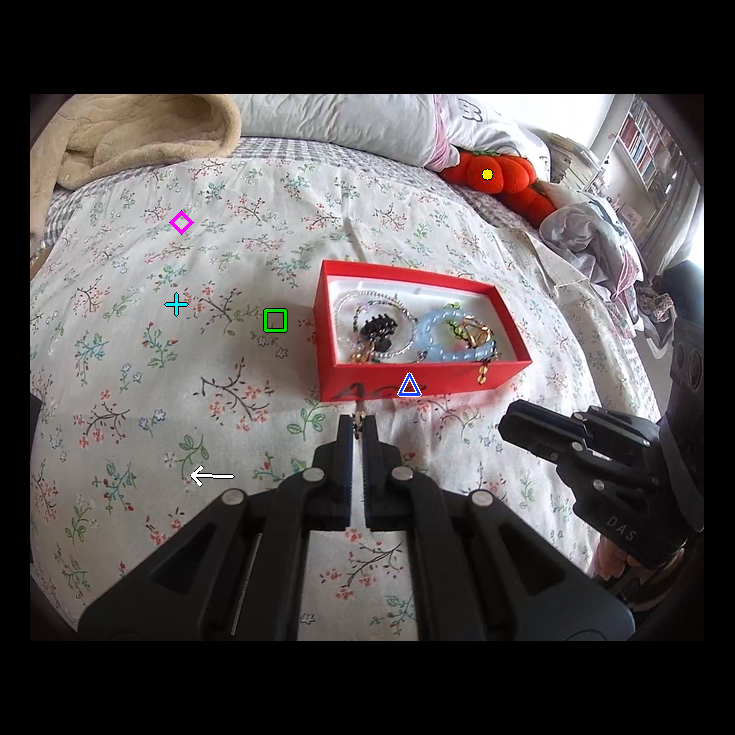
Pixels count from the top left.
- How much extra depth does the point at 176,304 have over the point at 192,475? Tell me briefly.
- Something like 6cm.
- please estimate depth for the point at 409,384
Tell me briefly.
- I'd estimate 18cm.
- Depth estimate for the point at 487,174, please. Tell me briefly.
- I'd say 55cm.
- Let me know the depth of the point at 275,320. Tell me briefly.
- That's 21cm.
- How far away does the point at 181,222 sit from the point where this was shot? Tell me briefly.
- Roughly 26cm from the viewpoint.
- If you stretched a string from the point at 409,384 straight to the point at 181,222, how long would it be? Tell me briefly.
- They're about 36cm apart.
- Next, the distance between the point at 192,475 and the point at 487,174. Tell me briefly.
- My estimate is 90cm.
